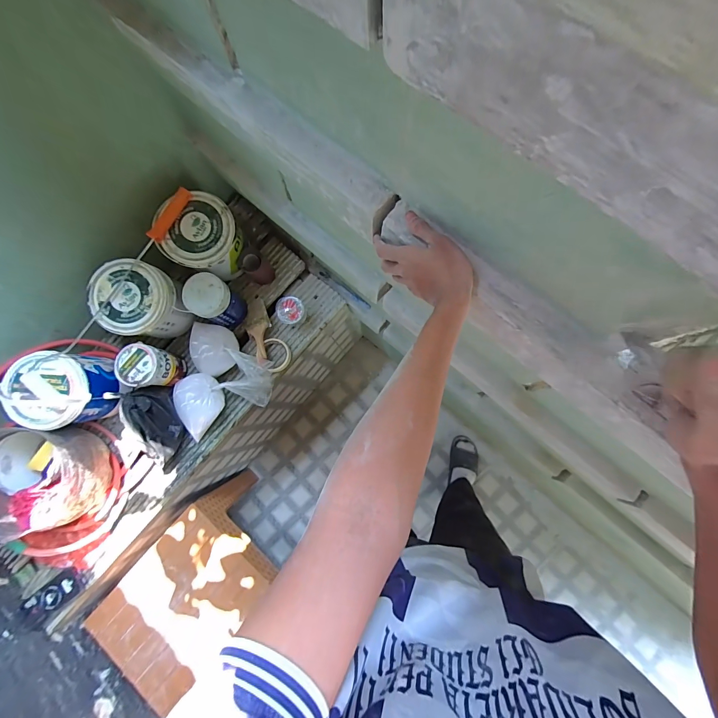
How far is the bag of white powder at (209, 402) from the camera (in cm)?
93.8
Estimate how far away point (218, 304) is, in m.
0.887
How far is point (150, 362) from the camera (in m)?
0.875
